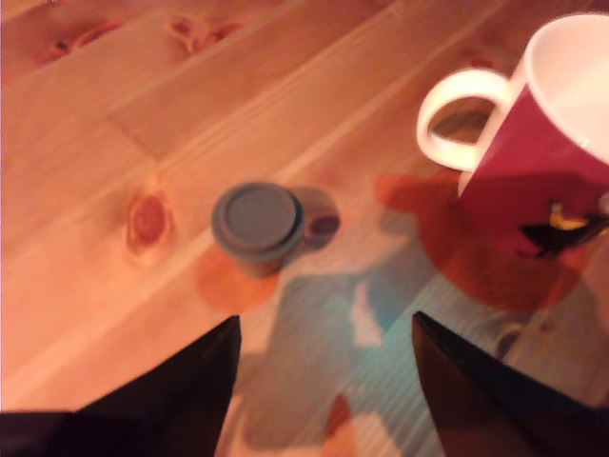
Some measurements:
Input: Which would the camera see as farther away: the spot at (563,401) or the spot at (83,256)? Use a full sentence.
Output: Comparing the spot at (563,401) with the spot at (83,256), the object at greater depth is the spot at (83,256).
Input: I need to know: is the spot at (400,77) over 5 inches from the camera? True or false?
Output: True.
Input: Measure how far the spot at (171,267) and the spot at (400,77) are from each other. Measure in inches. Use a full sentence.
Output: The 3D distance between the spot at (171,267) and the spot at (400,77) comes to 6.9 inches.
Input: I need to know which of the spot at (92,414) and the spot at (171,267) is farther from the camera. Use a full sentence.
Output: Between the spot at (92,414) and the spot at (171,267), the more distant from the lens is the spot at (171,267).
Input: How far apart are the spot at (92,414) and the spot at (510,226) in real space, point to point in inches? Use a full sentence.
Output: Taking depth into account, the spot at (92,414) and the spot at (510,226) are 7.3 inches apart.
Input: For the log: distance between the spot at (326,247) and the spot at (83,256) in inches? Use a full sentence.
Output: Taking depth into account, the spot at (326,247) and the spot at (83,256) are 4.3 inches apart.
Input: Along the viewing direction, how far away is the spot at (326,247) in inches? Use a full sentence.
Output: The camera is separated from the spot at (326,247) by 8.1 inches.
